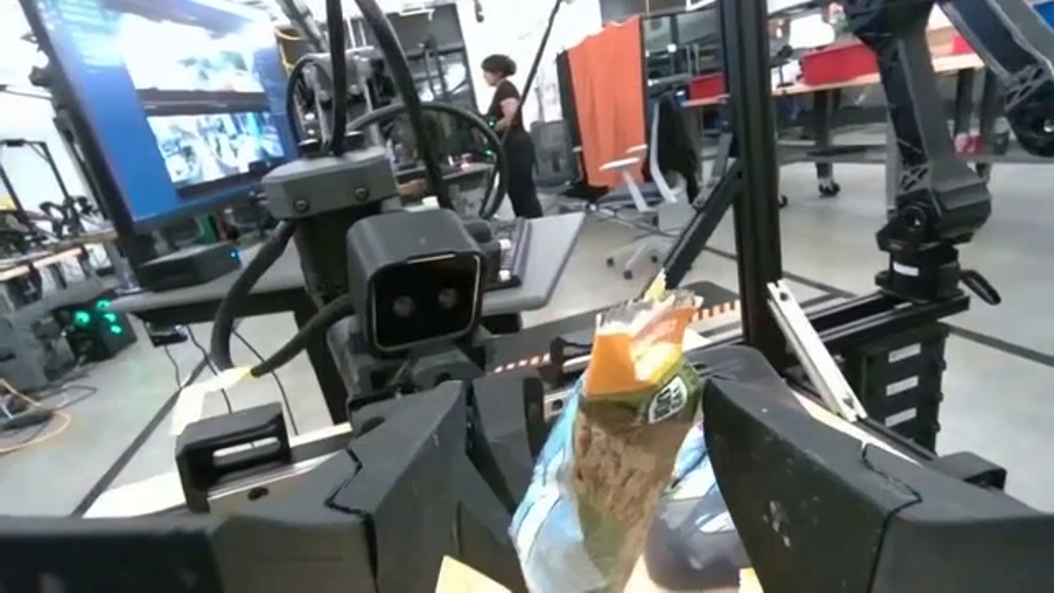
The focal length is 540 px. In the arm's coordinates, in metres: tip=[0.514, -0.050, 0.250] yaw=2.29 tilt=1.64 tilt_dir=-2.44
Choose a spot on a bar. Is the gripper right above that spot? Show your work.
Bar: pixel (618, 432)
Where the gripper would land: (605, 521)
Gap right in the image ≈ 0.006 m
Gap up in the image ≈ -0.011 m, ignoring height (the point only appears above the landing spot because of the viewpoint)
Image right, in the arm's axes = (cos(yaw), sin(yaw)) = (cos(2.29), sin(2.29)) = (-0.659, 0.752)
Image up, in the arm's axes = (-sin(yaw), cos(yaw)) = (-0.752, -0.659)
Move = gap right * image right + gap up * image up = 0.006 * (-0.659, 0.752) + (-0.011) * (-0.752, -0.659) = (0.004, 0.012) m
Goal = tip + move = (0.514, -0.050) + (0.004, 0.012) = (0.518, -0.038) m
Length of the move = sqrt(0.004^2 + 0.012^2) = 0.013 m
Lined up (within 0.02 m)? 0.013 < 0.02, so yes
